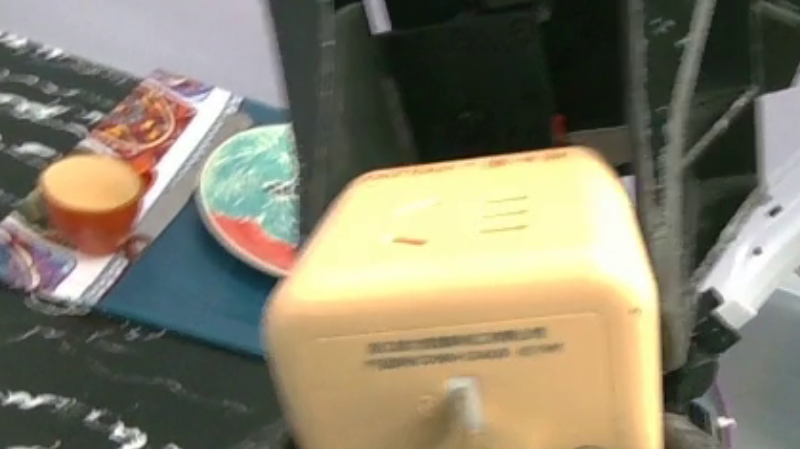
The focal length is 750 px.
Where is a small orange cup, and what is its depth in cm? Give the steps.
Pixel: (92, 197)
Endpoints: (72, 245), (102, 154)
Size in pixels = sqrt((102 - 72)**2 + (245 - 154)**2) = 96 px
True size ~ 6.9 cm
Distance = focal length * true size / size in pixels = 750 * 6.9 / 96 = 53.9 cm
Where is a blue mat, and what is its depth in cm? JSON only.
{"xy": [195, 302], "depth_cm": 54.1}
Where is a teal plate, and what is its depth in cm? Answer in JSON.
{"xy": [252, 188], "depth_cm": 62.8}
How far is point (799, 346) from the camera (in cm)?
73.9
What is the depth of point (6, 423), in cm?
43.9
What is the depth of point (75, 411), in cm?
45.9
